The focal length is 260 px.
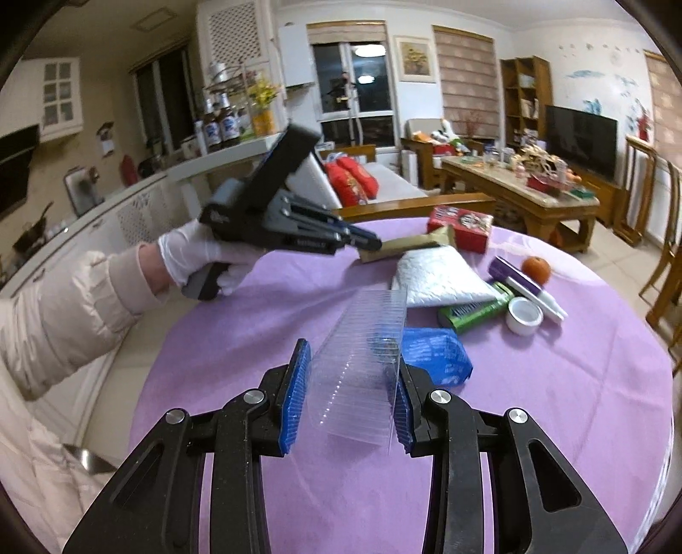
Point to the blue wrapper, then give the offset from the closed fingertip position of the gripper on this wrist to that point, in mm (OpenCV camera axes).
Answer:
[434,351], offset (69, 13, 59)

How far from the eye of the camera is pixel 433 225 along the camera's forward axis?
348mm

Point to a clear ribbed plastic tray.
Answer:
(362, 358)

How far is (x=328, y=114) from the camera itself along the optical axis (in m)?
2.945

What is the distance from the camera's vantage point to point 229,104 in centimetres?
103.4

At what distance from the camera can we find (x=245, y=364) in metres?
0.243

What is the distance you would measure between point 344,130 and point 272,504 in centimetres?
369.2

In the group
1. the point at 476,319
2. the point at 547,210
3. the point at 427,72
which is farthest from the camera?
the point at 427,72

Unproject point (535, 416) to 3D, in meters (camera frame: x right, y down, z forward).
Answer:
(0.154, 0.104, 0.151)

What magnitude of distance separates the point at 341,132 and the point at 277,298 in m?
3.460

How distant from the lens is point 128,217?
165.2cm

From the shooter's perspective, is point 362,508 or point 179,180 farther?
point 179,180

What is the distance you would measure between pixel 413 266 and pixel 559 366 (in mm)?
189

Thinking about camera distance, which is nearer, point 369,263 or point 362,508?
point 362,508

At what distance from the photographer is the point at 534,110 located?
2401 mm

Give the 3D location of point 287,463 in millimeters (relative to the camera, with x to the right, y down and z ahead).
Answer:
(-41, 131, 162)

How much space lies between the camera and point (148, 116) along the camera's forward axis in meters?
2.020

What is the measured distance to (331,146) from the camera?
305.1 cm

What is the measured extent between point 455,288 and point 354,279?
0.416ft
